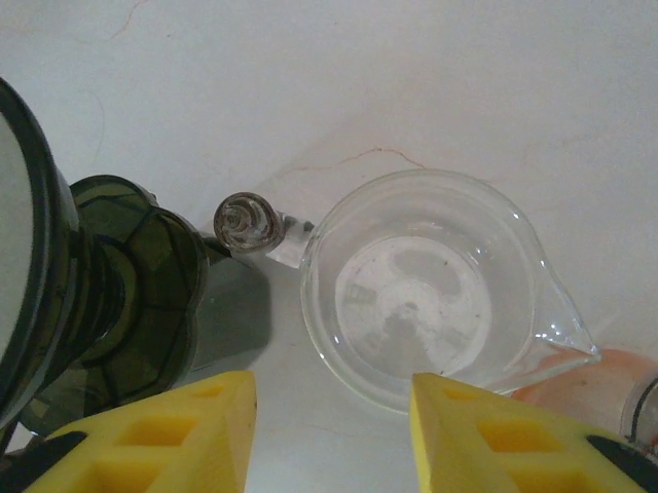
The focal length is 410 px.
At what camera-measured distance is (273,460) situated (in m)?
0.223

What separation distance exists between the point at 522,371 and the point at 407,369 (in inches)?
2.36

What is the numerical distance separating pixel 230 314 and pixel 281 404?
0.197 ft

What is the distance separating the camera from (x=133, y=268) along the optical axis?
15.7 cm

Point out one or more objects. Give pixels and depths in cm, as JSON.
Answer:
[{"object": "dark plastic dripper", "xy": [134, 277], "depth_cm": 15.6}]

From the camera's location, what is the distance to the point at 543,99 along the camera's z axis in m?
0.241

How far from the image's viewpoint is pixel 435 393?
0.078m

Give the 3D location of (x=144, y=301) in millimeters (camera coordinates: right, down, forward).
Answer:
(-69, 21, 152)

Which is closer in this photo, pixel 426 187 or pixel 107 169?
pixel 426 187

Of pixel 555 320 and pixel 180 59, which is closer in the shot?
pixel 555 320

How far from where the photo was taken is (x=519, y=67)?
24.8 cm

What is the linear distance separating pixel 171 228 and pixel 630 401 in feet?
0.771

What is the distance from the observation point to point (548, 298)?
218 mm

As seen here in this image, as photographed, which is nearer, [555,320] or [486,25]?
[555,320]

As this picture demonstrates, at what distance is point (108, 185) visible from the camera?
168mm

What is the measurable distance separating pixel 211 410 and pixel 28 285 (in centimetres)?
4.1

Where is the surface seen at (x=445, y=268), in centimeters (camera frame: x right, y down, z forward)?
(6.7, 1.3, 23.0)

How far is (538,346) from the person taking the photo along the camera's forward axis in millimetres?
214
